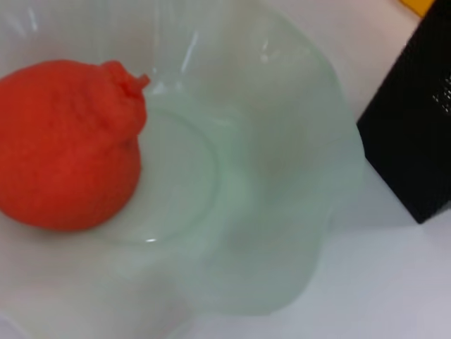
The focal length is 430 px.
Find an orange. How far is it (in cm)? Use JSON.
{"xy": [67, 144], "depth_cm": 18.7}
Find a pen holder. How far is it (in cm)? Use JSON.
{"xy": [416, 141], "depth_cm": 22.6}
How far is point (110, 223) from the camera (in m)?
0.229
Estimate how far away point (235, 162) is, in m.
0.256
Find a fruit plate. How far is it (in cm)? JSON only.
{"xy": [332, 141], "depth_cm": 21.9}
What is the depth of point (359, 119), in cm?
26.5
